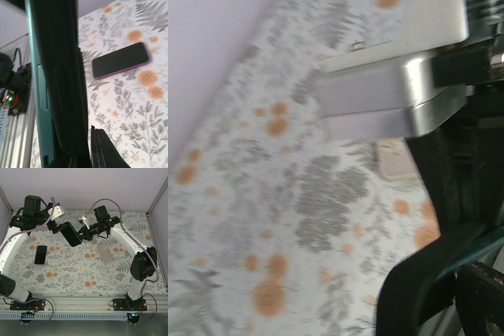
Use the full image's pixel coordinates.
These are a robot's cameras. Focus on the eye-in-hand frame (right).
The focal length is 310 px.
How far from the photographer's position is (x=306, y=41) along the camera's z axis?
64.0 cm

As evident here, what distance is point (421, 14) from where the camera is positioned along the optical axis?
0.287 feet

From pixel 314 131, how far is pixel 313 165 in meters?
0.065

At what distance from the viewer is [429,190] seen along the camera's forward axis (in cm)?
16.3

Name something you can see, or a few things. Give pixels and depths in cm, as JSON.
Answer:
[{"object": "case", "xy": [413, 283], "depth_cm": 8.8}]

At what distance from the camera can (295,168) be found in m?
0.489

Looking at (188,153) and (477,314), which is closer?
(477,314)

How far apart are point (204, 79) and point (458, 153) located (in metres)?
0.546

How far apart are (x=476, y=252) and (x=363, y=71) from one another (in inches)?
2.83

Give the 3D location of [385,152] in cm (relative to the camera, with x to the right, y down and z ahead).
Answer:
(7.2, -2.4, 47.7)

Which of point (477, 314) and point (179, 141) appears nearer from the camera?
point (477, 314)

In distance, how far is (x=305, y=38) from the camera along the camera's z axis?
2.117 ft

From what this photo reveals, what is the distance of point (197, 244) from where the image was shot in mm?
450

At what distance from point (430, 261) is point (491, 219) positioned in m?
0.065

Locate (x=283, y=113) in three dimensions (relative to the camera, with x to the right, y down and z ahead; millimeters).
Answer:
(-95, -97, 551)

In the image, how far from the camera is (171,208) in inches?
19.26

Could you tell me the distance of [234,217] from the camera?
1.520 feet

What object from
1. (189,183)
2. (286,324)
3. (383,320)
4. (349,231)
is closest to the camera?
(383,320)
